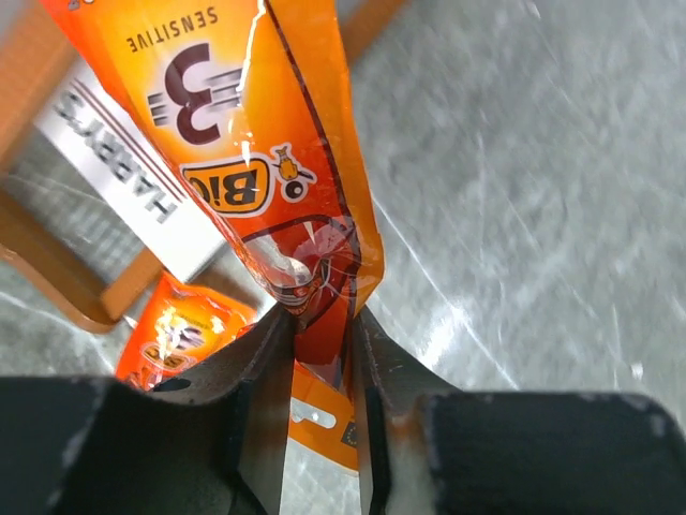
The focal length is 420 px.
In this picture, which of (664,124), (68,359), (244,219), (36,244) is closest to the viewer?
(244,219)

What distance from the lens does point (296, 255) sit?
0.113 meters

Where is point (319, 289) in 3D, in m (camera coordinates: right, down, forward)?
(-0.006, 0.008, 0.120)

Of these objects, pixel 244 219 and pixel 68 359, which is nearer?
pixel 244 219

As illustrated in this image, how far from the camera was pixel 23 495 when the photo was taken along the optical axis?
0.029 meters

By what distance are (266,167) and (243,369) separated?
0.150 ft

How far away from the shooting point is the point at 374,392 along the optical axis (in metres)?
0.071

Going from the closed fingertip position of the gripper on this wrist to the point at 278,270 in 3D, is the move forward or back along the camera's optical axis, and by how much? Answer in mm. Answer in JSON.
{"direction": "back", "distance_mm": 35}

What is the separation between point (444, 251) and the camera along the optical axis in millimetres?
303

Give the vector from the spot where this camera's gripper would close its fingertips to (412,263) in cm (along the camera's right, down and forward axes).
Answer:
(5.7, -1.5, 15.7)

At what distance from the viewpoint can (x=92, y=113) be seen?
0.824 ft

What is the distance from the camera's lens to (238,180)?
98 millimetres

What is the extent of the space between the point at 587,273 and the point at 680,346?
0.087 meters

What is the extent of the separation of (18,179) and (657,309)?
485 millimetres

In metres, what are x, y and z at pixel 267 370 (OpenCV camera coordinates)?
(-0.016, 0.024, 0.090)

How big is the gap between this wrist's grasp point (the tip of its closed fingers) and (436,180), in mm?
178

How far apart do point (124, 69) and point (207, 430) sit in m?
0.071

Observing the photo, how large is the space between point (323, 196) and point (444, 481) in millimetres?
83

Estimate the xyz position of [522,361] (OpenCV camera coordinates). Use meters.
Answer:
(0.135, 0.075, 0.312)

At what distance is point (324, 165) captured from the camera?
10.4cm

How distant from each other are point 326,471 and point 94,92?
321mm

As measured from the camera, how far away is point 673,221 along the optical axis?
284mm

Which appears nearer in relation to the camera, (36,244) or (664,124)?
(664,124)

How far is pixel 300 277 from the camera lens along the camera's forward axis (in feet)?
0.382

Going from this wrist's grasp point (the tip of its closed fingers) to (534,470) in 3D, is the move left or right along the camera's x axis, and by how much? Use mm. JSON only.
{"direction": "right", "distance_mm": 20}

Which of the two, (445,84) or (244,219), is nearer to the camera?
(244,219)

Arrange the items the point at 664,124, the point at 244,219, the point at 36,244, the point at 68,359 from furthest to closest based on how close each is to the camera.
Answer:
the point at 68,359, the point at 36,244, the point at 664,124, the point at 244,219
